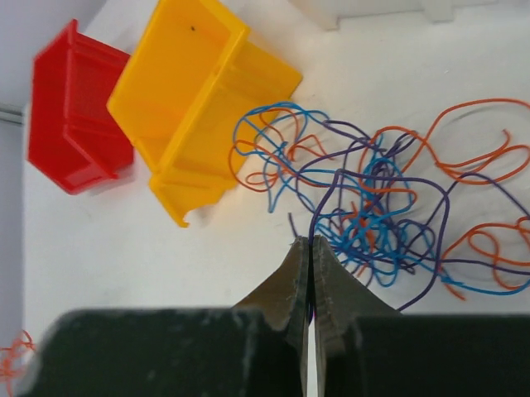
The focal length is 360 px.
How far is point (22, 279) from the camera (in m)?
0.66
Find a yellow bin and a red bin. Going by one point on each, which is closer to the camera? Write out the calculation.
Yellow bin: at (155, 107), depth ≈ 35.2 cm
Red bin: at (72, 124), depth ≈ 38.8 cm
Depths: 35.2 < 38.8
Closer: yellow bin
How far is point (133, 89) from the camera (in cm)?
32.9
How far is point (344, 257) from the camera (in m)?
0.26
